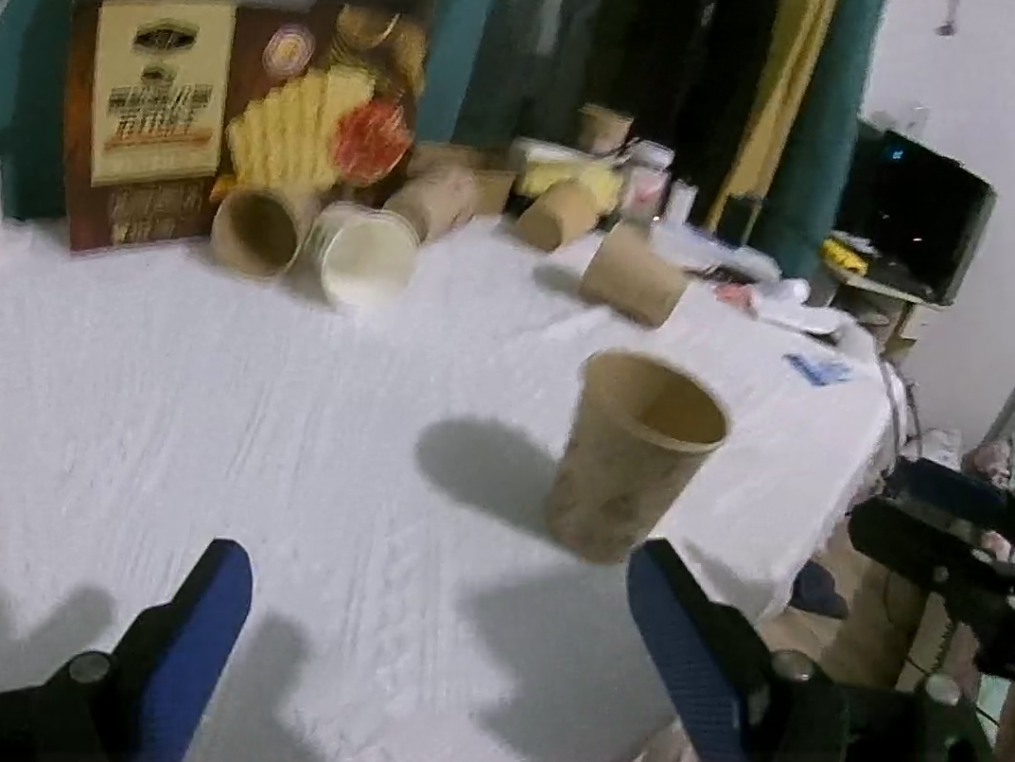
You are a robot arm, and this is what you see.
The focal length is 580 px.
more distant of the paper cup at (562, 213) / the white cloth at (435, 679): the paper cup
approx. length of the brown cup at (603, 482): 10.2 cm
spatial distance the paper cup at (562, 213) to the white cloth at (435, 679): 49.7 cm
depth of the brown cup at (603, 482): 23.9 cm
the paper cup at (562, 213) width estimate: 6.0 cm
